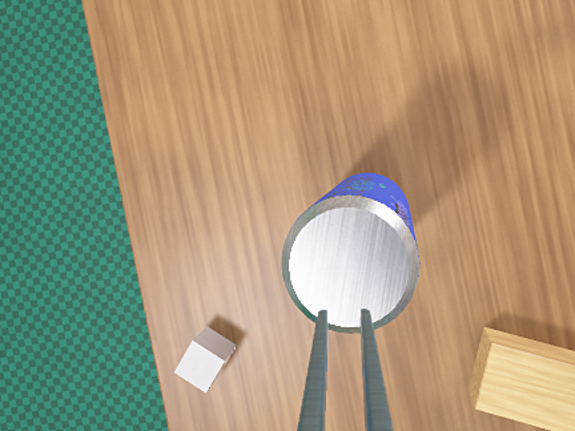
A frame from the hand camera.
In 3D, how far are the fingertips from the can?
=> 2.3 inches.
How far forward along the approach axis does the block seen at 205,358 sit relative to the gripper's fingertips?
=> 5.6 inches.
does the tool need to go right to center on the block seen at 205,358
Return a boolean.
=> False
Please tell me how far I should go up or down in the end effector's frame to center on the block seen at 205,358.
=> Down 5.6 inches.
